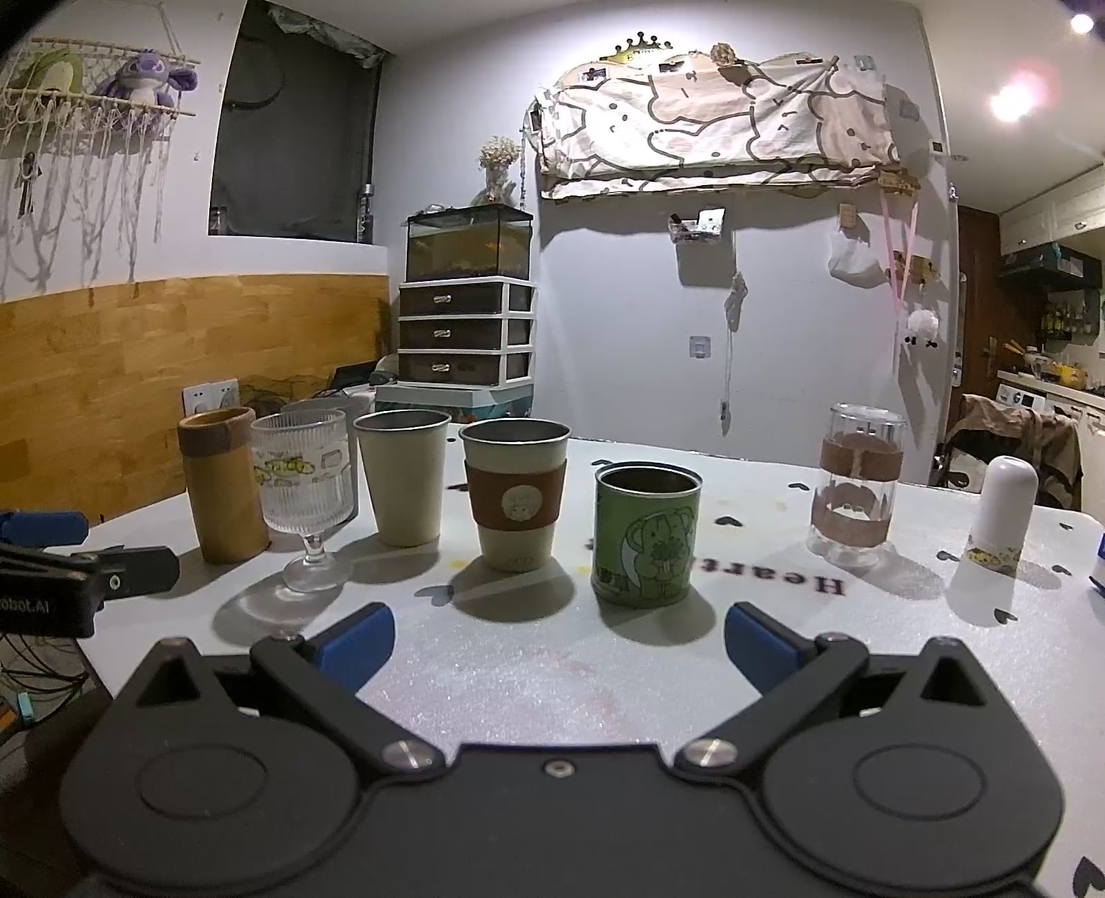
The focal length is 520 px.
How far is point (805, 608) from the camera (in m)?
0.329
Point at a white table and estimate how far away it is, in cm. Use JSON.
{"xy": [552, 677], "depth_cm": 26.7}
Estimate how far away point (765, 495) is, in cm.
55.3
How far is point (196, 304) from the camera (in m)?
0.940
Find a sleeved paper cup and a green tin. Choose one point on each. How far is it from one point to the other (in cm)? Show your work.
Sleeved paper cup: pixel (514, 494), depth ~ 35.4 cm
Green tin: pixel (646, 536), depth ~ 32.2 cm
Difference in the image plane ~ 9.0 cm
Depth difference = 35.4 - 32.2 = 3.2 cm
Total distance = sqrt(difference in the image plane**2 + depth difference**2) = sqrt(9.0**2 + 3.2**2) = 9.6 cm
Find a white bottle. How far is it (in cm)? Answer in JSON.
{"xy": [1005, 508], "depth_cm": 34.4}
